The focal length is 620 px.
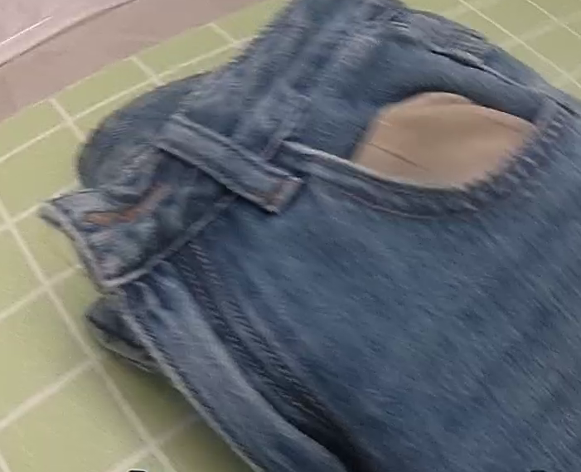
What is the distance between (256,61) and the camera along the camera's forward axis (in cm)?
21.0

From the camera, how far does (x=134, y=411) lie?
0.645 feet

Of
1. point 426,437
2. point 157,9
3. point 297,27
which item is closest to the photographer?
point 426,437

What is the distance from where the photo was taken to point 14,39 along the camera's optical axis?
0.32 meters

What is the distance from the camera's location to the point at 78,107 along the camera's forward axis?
28.1 centimetres

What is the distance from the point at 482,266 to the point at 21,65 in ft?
0.85

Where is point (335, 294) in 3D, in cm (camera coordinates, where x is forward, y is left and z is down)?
(16.4, -1.2, 1.5)

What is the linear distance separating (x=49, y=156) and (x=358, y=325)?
173 mm

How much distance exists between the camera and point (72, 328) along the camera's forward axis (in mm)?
214

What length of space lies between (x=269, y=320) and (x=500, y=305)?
0.06 meters

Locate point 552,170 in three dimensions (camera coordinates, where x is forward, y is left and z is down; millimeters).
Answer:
(176, -78, -22)

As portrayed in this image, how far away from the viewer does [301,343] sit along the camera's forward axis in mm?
159

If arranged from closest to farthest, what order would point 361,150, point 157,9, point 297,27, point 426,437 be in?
point 426,437 < point 361,150 < point 297,27 < point 157,9

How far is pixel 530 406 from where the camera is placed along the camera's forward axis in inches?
5.98

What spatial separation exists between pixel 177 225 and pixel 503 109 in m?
0.11

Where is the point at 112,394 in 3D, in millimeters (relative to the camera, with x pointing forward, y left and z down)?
(200, 61, 52)

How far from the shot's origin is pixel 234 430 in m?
0.16

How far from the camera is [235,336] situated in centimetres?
16.4

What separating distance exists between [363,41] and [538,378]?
0.413 feet

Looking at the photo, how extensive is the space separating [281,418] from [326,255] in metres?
0.04

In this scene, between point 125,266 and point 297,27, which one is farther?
point 297,27

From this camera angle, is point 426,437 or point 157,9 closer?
point 426,437

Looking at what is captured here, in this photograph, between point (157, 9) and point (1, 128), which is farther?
point (157, 9)
